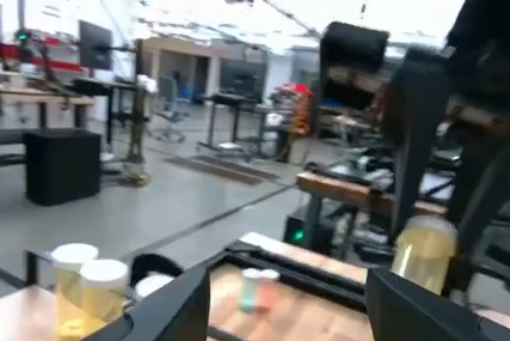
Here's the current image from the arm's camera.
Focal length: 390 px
### When the white cap at column 71, row 255 is spotted before the yellowish bottle at column 426, row 243 during a straight side-to-side glance across the photo, toward which side, left or right, is the glance moving?
Right

### If the white cap at column 71, row 255 were turned to face the yellowish bottle at column 426, row 243, would it be facing to the right or left in the photo?
Right

